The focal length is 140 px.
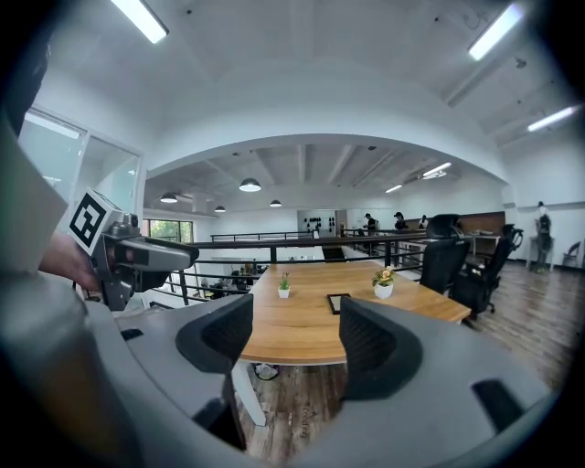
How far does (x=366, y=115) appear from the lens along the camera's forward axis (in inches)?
51.00

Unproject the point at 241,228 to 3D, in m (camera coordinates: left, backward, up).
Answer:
(2.467, -6.144, 0.062)

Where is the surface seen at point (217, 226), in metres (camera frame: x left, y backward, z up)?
(3.742, -6.112, 0.196)

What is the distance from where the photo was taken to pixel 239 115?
1.353 m

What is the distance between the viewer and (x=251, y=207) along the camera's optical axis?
19.583 ft

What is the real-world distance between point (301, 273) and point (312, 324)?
1.845ft

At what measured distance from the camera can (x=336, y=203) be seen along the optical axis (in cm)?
587.5

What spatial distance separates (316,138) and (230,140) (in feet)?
3.287

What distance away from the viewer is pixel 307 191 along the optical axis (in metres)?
5.939

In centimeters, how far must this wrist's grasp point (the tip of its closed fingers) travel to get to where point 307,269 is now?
105.2

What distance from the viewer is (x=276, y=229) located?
20.222 feet

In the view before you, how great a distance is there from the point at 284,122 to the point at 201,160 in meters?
1.225

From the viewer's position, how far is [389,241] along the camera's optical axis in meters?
1.344

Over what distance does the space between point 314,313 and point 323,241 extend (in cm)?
92.6

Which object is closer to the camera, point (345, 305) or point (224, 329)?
point (224, 329)

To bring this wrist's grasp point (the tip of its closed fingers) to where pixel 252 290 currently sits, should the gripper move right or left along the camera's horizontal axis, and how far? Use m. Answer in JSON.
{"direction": "left", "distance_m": 0.232}

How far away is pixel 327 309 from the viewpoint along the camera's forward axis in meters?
0.527

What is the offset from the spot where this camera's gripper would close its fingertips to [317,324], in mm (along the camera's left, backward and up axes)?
(-87, -330, -283)

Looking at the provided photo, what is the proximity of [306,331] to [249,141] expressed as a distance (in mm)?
1768

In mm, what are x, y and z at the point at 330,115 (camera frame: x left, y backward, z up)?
(-411, -1315, 1340)

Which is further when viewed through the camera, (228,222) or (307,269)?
(228,222)

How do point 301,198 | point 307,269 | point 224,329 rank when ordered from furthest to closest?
point 301,198 → point 307,269 → point 224,329

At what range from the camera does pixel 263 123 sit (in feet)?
4.414

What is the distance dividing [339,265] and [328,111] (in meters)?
1.717

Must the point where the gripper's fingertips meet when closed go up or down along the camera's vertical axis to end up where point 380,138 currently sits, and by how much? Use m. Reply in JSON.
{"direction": "up", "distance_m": 1.138}

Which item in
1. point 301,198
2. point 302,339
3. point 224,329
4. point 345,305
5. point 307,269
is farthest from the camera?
point 301,198

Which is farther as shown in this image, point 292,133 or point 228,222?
point 228,222
